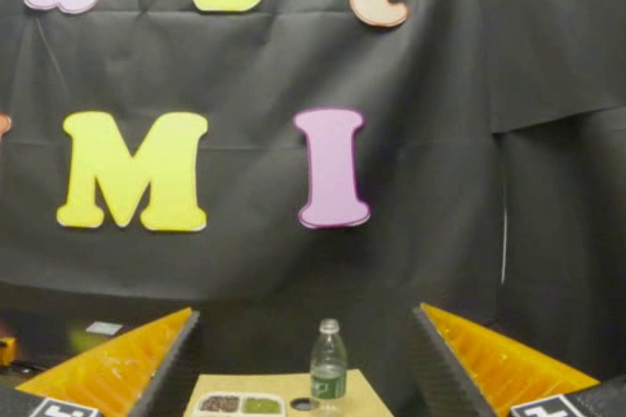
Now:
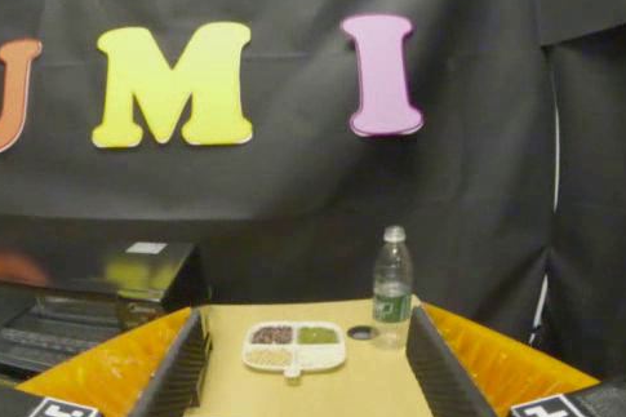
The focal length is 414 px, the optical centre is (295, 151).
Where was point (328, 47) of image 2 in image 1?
[281, 140]
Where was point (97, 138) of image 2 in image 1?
[61, 217]
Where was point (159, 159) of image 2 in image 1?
[118, 240]
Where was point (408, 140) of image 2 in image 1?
[355, 230]
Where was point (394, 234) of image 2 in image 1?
[328, 326]
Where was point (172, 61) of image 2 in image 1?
[132, 149]
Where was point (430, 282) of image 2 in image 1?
[372, 362]
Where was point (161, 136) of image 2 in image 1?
[121, 220]
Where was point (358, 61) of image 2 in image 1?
[308, 156]
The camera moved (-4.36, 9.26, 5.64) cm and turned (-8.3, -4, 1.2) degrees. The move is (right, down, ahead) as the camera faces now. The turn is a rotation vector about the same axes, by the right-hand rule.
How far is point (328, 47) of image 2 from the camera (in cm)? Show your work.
In image 1: (281, 140)
Lens distortion: too large to triangulate
Estimated depth ≈ 90.6 cm
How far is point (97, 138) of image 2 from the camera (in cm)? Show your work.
In image 1: (61, 217)
Lens distortion: too large to triangulate
Estimated depth ≈ 85.5 cm
